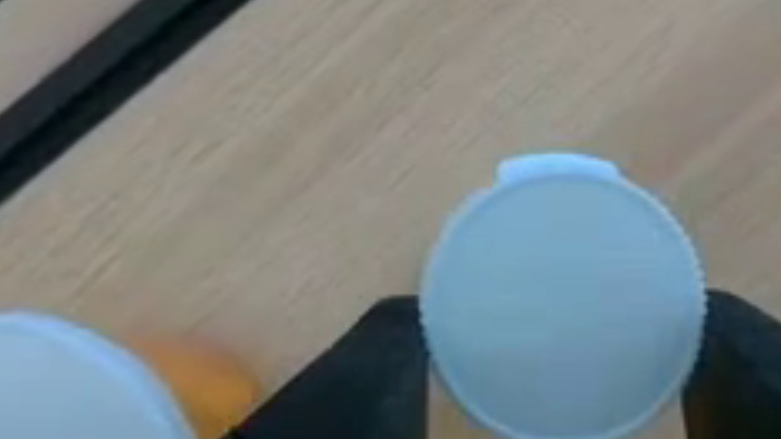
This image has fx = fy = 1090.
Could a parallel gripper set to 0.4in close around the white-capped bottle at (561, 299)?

no

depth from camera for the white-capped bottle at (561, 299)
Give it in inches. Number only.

3.8

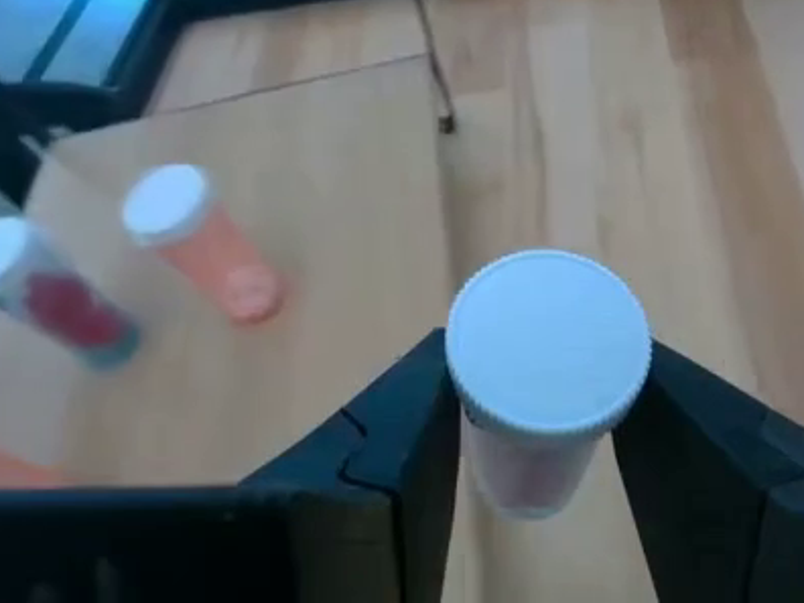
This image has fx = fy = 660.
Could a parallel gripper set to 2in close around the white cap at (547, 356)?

yes

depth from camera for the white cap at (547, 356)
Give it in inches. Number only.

3.3

